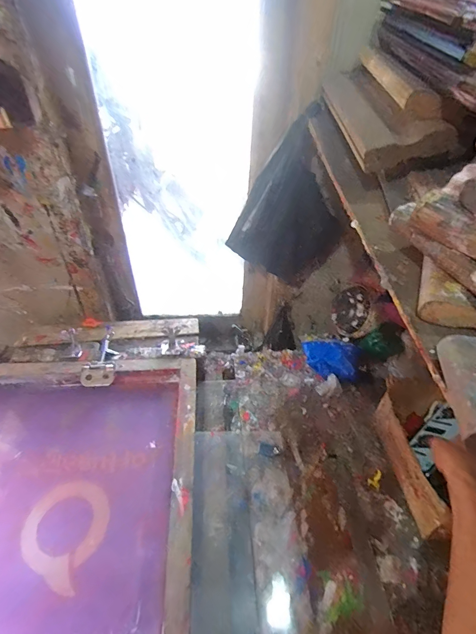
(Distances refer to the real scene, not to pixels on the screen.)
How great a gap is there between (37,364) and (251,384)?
1.393 feet

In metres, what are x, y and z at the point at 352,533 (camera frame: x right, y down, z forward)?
(0.169, 0.320, 0.498)

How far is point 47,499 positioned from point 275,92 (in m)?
0.769

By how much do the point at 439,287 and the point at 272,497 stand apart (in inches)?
16.94

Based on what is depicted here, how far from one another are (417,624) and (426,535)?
0.335 feet

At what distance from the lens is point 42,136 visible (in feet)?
1.829

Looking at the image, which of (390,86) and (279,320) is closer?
(390,86)

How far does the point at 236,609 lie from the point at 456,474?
32.5 cm

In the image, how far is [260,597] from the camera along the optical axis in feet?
1.442

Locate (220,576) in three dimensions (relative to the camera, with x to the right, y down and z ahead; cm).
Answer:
(-2.4, 35.2, 45.7)

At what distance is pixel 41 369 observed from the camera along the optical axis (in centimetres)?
66.0

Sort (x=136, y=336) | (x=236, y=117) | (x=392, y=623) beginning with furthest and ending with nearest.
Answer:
1. (x=236, y=117)
2. (x=136, y=336)
3. (x=392, y=623)

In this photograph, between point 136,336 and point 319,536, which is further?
point 136,336

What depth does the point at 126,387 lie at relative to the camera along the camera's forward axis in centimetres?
66.5

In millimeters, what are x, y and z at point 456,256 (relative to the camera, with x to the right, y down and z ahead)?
(161, -44, 248)

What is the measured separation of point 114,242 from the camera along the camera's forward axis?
77.3 centimetres

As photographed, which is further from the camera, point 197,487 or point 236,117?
point 236,117

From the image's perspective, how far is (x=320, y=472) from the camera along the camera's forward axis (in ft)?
1.855

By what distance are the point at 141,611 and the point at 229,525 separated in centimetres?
14.7

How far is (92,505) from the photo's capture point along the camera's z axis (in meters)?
0.518

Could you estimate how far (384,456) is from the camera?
1.920ft

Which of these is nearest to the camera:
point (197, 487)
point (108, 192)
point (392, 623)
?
point (392, 623)

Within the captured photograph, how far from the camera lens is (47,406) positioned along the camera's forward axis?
632 mm
